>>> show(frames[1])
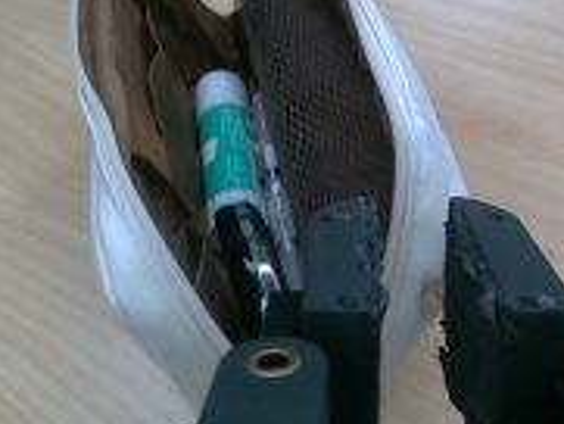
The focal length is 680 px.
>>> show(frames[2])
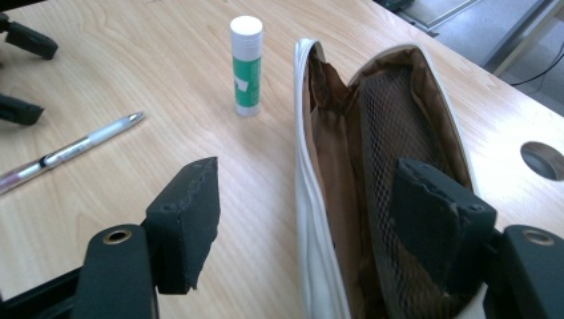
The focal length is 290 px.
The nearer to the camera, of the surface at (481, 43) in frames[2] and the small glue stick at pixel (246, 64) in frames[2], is the small glue stick at pixel (246, 64) in frames[2].
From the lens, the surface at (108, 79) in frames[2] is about 31.4 centimeters away.
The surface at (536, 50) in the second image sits 152.0 centimeters from the camera.
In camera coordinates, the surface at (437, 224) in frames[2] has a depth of 7.4 centimeters.
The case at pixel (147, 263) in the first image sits 16.5 centimeters from the camera.
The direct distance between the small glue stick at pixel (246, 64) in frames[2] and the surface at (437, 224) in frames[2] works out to 21.0 centimeters.
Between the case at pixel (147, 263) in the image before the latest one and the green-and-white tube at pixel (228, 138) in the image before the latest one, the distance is 9.6 centimeters.
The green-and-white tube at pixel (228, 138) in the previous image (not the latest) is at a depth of 25.2 centimeters.
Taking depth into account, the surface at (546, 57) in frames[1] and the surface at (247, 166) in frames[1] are 20.9 centimeters apart.
